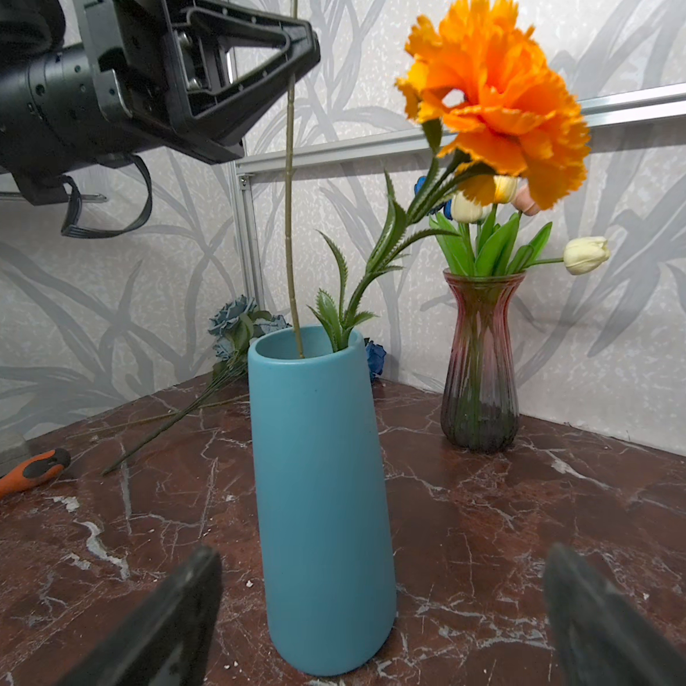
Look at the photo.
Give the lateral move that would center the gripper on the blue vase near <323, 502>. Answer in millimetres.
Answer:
About 31mm left.
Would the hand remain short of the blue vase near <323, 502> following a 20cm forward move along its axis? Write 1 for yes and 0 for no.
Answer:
0
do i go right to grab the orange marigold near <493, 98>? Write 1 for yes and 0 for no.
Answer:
1
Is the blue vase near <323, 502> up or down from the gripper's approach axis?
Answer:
You'd move down.
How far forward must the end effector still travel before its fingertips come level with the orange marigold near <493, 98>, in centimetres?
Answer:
8.0cm in the pointing direction.
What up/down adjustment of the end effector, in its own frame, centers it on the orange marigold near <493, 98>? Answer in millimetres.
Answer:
It's 96mm up in the gripper's frame.
